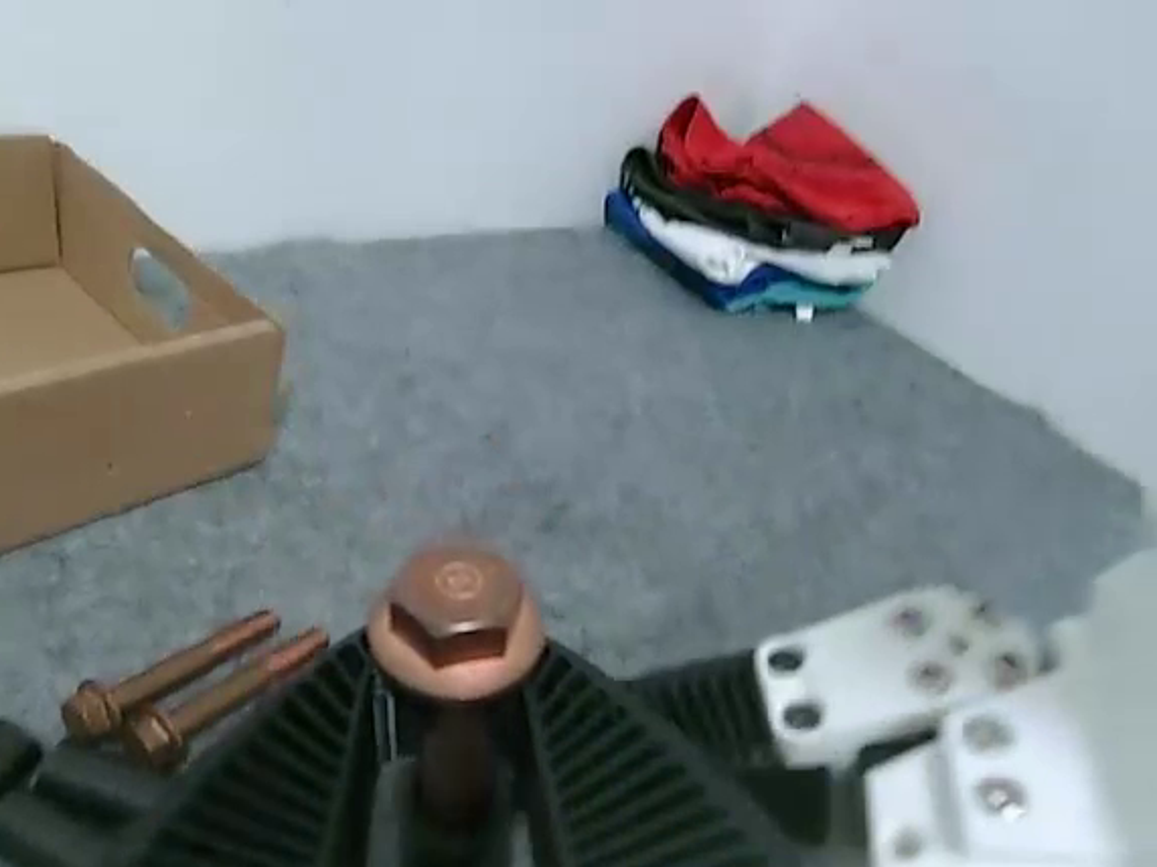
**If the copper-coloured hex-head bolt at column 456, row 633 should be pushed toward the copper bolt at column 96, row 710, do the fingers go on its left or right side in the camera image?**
right

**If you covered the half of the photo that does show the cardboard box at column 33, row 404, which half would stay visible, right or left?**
right

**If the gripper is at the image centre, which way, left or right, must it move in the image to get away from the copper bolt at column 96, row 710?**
right

